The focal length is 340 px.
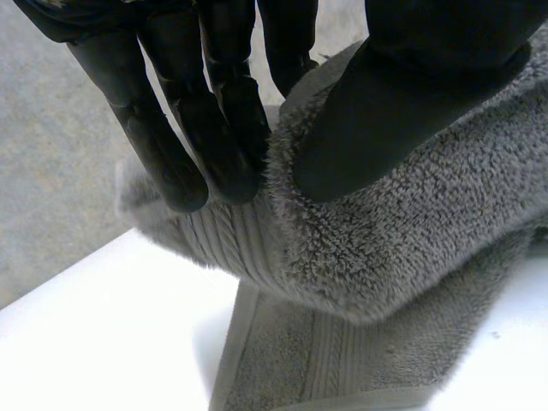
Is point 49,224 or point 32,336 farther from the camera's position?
point 49,224

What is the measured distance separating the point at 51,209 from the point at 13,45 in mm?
268

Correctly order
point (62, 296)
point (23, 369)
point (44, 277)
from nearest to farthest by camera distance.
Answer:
1. point (23, 369)
2. point (62, 296)
3. point (44, 277)

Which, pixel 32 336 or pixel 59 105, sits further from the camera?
pixel 59 105

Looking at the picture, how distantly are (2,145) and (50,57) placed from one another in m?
0.166

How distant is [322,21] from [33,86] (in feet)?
1.921

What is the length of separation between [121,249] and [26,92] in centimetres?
30.0

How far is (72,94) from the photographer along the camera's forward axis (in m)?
0.574

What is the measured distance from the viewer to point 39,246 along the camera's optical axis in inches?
23.64

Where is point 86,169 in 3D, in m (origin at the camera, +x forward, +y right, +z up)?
(0.607, -0.343, 0.070)

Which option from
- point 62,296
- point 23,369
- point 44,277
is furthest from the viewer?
point 44,277

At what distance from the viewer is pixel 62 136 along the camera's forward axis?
22.86 inches

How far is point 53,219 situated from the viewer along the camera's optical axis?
0.601 metres

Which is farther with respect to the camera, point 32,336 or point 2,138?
point 2,138

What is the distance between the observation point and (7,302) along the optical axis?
59.4 centimetres

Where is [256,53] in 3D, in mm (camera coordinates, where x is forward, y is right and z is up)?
(699, -38, 323)

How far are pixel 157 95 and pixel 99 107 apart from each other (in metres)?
0.105

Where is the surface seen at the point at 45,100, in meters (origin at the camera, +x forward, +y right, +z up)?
(0.560, -0.385, 0.181)

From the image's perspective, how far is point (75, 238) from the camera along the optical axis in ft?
2.045

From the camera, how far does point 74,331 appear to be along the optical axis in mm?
402

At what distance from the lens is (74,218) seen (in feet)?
2.021

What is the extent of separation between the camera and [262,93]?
72.4 centimetres

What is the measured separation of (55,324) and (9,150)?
312mm
